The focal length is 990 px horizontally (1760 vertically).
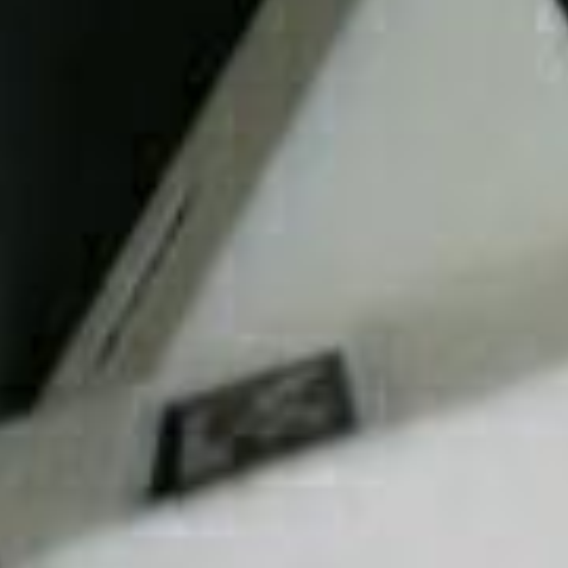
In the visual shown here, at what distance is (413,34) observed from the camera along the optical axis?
116mm

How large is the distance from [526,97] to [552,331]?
0.023m

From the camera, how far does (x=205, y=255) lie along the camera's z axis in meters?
0.126

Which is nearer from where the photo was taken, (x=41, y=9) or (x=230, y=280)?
(x=230, y=280)

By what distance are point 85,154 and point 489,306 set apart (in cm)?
15.8

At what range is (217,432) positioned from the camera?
0.345 ft

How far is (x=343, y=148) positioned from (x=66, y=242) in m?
0.148

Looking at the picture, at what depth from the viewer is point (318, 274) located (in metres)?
0.118

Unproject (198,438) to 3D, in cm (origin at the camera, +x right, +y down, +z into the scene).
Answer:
(-0.8, 0.9, 10.4)

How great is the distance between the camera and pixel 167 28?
24.9 cm

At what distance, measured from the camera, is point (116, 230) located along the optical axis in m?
0.253

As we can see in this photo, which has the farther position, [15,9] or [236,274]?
[15,9]

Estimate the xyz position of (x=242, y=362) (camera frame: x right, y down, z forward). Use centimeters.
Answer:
(-0.5, 0.5, 11.8)

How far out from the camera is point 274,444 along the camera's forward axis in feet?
0.321

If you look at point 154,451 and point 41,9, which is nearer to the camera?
point 154,451

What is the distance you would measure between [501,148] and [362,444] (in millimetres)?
36

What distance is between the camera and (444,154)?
0.118 meters

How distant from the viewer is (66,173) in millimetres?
251

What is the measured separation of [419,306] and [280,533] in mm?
32

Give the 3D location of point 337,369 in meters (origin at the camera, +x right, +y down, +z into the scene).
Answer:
(0.006, 0.005, 0.110)
